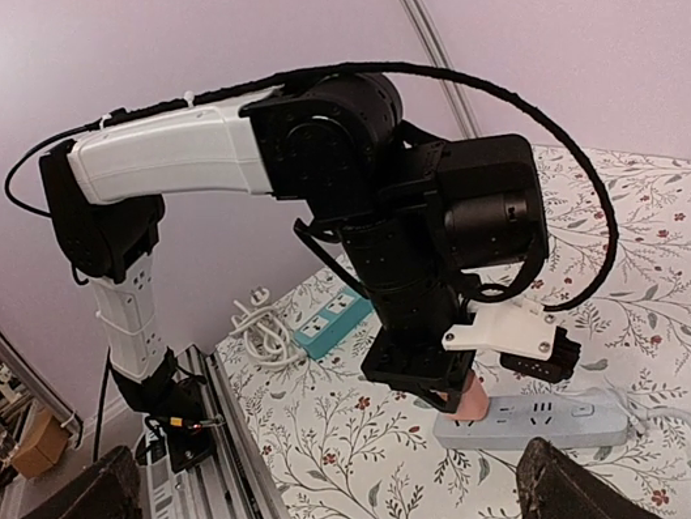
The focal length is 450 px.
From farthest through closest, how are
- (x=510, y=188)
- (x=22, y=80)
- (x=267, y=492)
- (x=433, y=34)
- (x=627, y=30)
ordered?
1. (x=433, y=34)
2. (x=22, y=80)
3. (x=627, y=30)
4. (x=267, y=492)
5. (x=510, y=188)

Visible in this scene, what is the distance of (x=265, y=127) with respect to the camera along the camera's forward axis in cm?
22.2

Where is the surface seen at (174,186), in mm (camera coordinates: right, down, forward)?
(-112, -48, 276)

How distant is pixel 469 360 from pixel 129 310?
1.091 feet

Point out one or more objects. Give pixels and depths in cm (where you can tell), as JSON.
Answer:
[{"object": "plug", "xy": [468, 398]}, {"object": "strip", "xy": [545, 421], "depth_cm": 32.8}]

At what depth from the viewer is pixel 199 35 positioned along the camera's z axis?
662mm

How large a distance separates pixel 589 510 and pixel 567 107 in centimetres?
76.6

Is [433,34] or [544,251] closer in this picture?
[544,251]

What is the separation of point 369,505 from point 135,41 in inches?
29.02

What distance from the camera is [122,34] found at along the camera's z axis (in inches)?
23.80

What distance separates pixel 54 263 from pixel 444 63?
847 mm

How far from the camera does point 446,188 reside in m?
0.227

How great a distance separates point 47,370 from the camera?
0.677m

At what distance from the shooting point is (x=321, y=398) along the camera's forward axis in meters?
0.528

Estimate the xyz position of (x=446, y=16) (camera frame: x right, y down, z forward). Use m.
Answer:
(0.204, -0.476, 0.774)

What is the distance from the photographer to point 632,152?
612mm

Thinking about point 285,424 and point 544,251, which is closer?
point 544,251

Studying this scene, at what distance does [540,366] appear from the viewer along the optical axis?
272 millimetres
